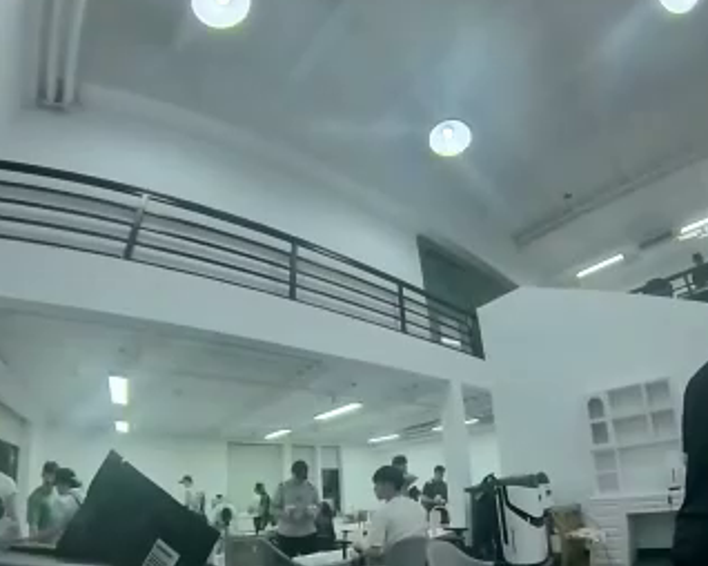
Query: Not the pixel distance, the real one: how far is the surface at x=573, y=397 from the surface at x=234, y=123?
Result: 5969 mm
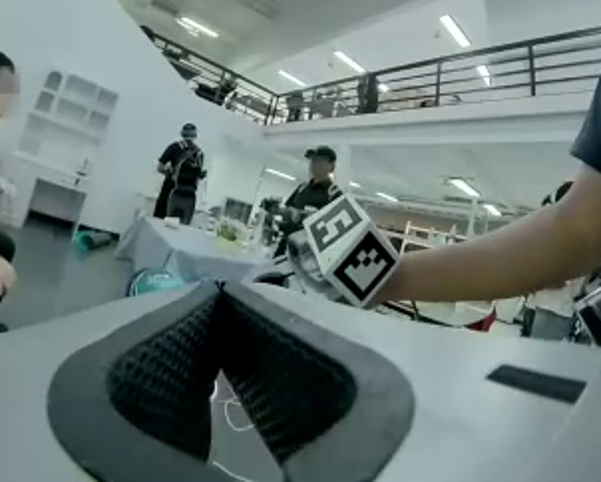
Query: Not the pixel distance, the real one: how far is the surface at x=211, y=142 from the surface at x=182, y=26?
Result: 6564 mm
